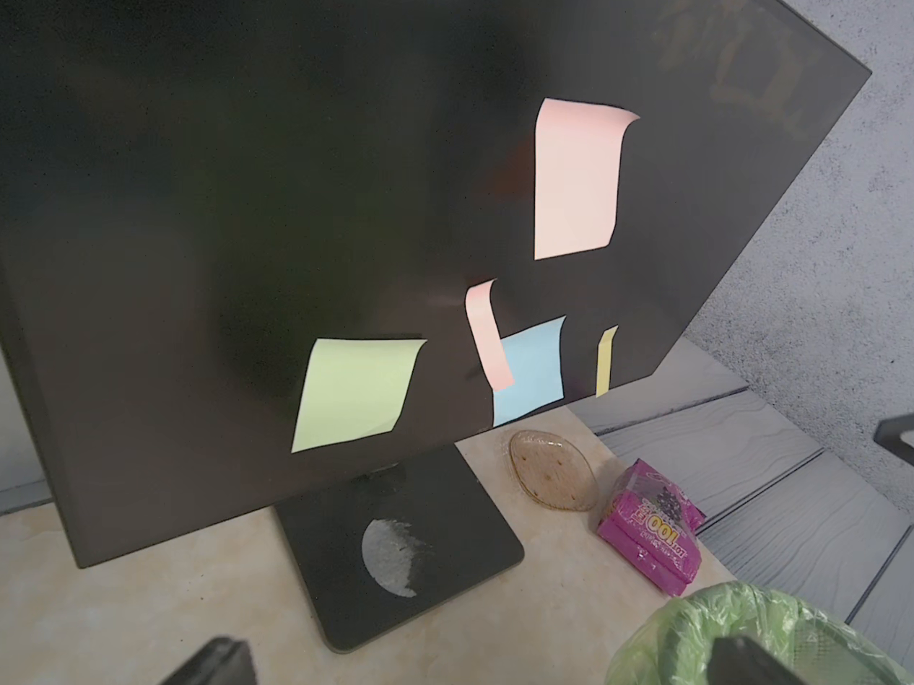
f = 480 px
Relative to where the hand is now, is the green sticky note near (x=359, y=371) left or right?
left
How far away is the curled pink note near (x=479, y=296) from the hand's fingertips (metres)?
0.243 meters
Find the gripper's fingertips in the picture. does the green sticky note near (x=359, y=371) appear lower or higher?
higher
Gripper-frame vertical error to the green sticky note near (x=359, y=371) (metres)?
down by 0.052 meters
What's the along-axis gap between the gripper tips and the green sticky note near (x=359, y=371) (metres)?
0.205 meters
